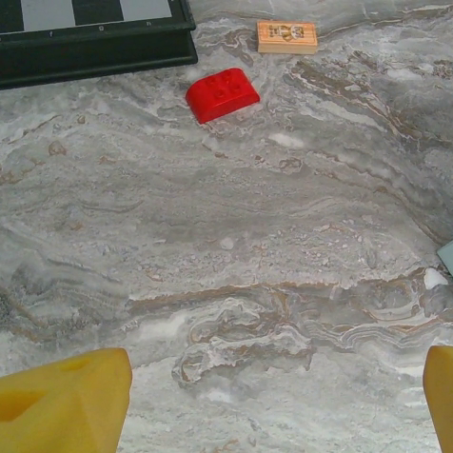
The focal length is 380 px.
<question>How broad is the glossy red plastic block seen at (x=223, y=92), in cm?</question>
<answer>3.6 centimeters</answer>
